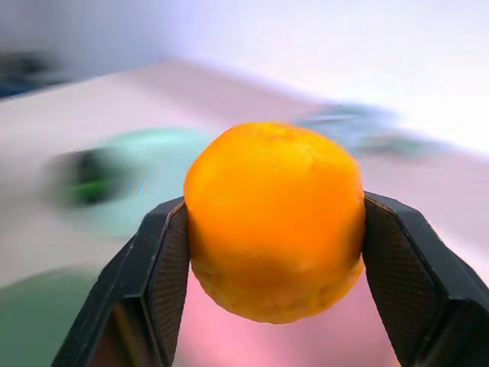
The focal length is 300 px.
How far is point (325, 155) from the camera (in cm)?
8.5
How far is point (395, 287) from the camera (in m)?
0.071
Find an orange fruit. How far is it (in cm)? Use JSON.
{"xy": [273, 190], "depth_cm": 7.9}
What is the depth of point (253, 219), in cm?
7.9
